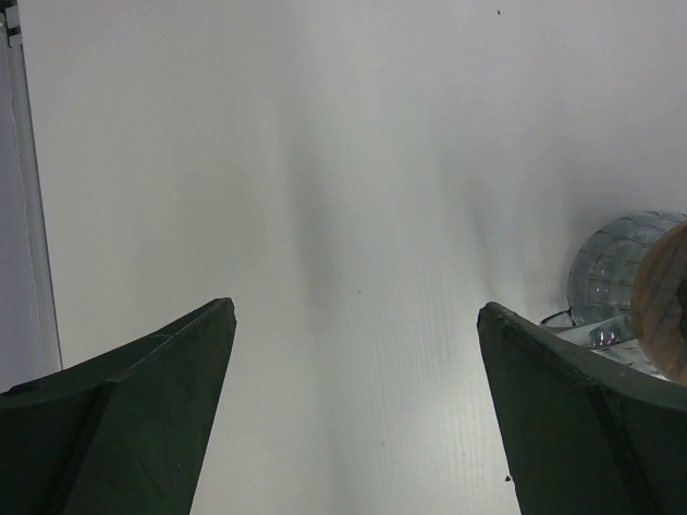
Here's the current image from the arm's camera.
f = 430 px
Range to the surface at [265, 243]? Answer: around 35.8 cm
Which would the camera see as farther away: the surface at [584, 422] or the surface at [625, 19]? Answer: the surface at [625, 19]
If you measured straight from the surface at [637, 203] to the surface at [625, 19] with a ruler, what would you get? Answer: around 13.3 cm
